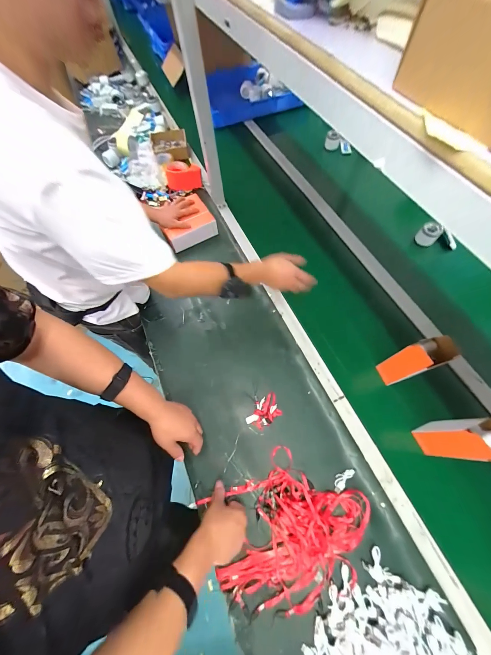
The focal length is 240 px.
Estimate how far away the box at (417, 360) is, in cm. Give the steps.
Endpoints: (378, 374), (454, 343)
Actual size ≈ 19.1 cm
Apparent size = √((454 − 378)² + (374 − 343)²) = 82 px
Depth = focal length × actual size ÷ apparent size = 240 × 19.1 ÷ 82 = 55.9 cm
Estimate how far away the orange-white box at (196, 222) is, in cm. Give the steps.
Endpoints: (167, 239), (210, 212)
Actual size ≈ 18.9 cm
Apparent size = √((210 − 167)² + (239 − 212)²) = 51 px
Depth = focal length × actual size ÷ apparent size = 240 × 18.9 ÷ 51 = 88.9 cm
